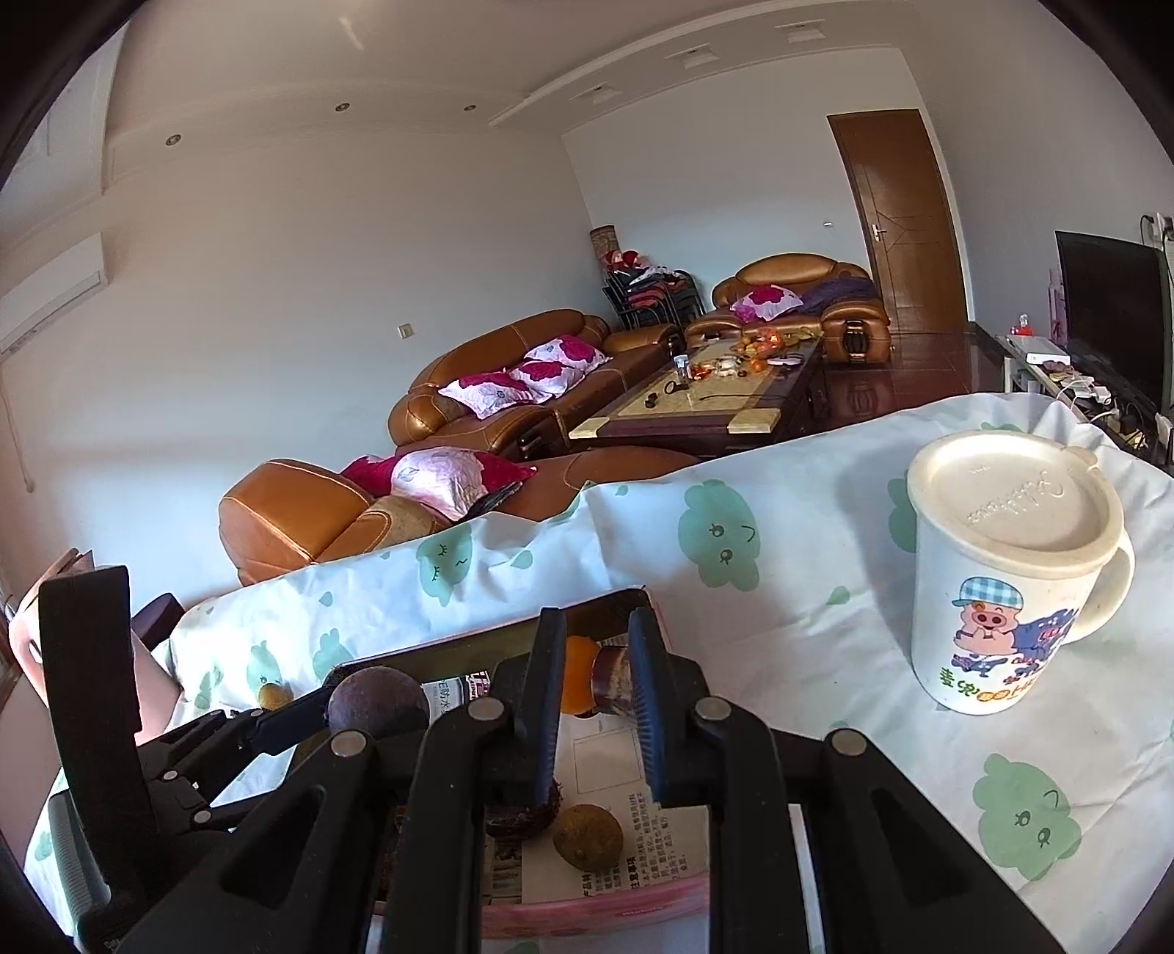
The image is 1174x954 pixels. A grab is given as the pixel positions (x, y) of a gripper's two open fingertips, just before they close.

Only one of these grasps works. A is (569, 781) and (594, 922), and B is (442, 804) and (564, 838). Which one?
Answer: A

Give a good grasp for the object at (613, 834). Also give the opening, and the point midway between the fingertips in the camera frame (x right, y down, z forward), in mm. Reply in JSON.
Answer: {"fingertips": [[548, 880], [640, 806]], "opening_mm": 49, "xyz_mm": [1, 134, 141]}

